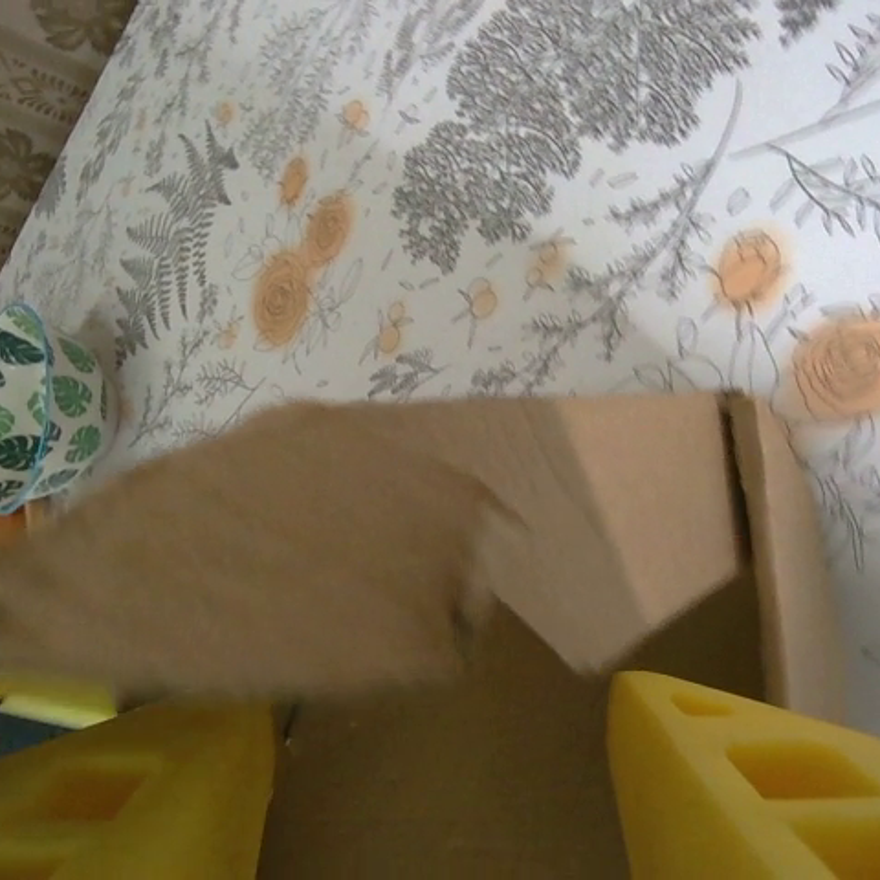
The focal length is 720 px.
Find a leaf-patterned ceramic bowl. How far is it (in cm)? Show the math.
Location: (57, 440)
Endpoints: (44, 321), (44, 495)
Size in the image = 495 − 321 = 174 px
True size ≈ 9.7 cm
Distance = focal length × true size / size in the image = 720 × 9.7 / 174 = 40.1 cm
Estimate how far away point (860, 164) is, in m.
0.184
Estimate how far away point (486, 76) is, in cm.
26.7
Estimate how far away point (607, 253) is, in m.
0.230
